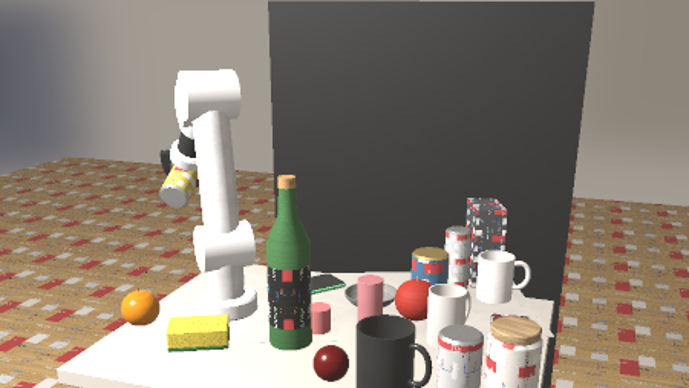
Prompt: Report the depth value at the sponge at <198, 333>. Use meters.
Response: 1.21 meters

Prompt: Measure the jar at <512, 367> to the can at <458, 370>, straight line. Use meters.
Response: 0.08 meters

Prompt: Would you say the jar at <512, 367> is behind the point at <150, 318>, depth-wise, from the camera's view? (yes/no)
Response: no

Prompt: Quick check: how far is the sponge at <198, 333> from the point at <277, 342> (meters)?
Response: 0.14 meters

Prompt: Measure how far the point at <265, 312> and the mug at <388, 359> are from each other. Use meters.
Response: 0.41 meters

Prompt: Taking depth into account, what's the distance between the point at <150, 318> and the point at <374, 322> (meters)?
Response: 0.45 meters

Prompt: The mug at <388, 359> closer than 0.8 meters to the lens? (yes/no)
Response: no

